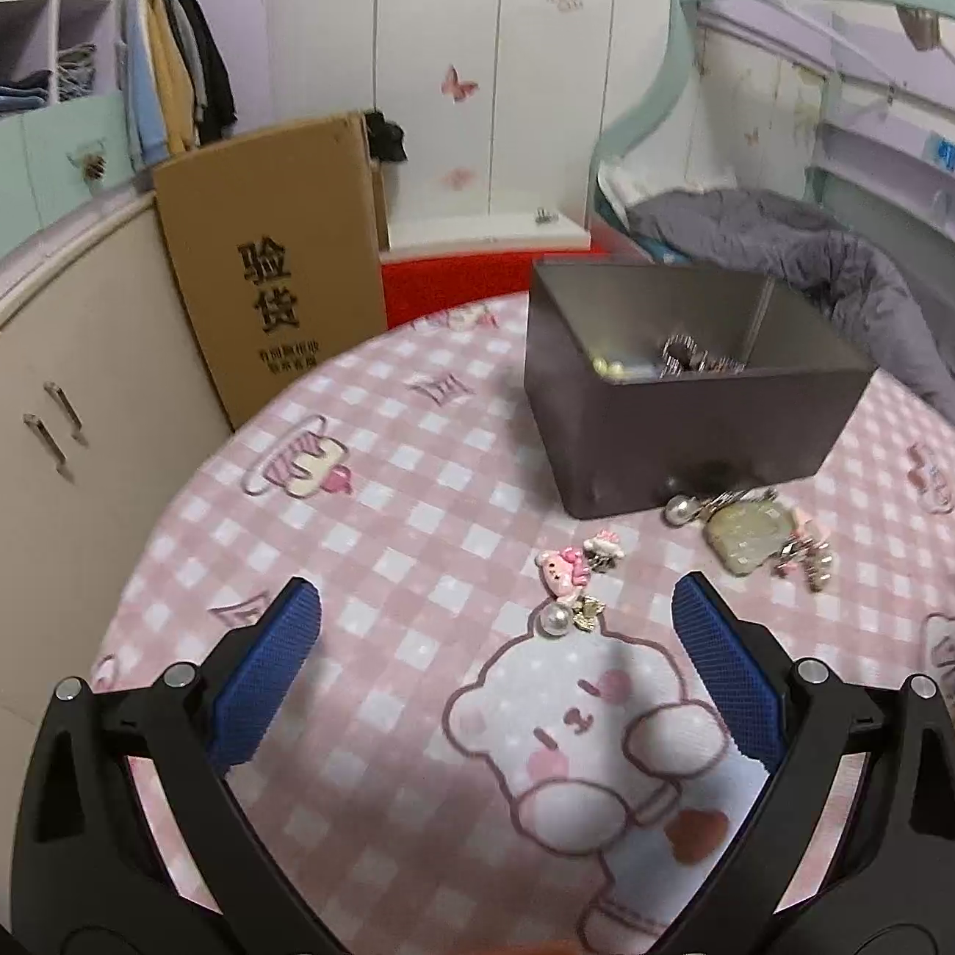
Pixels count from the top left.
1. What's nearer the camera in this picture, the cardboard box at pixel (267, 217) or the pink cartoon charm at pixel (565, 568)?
The pink cartoon charm.
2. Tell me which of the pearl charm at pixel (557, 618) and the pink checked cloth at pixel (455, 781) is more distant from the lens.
The pearl charm.
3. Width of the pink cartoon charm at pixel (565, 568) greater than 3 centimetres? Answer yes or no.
No.
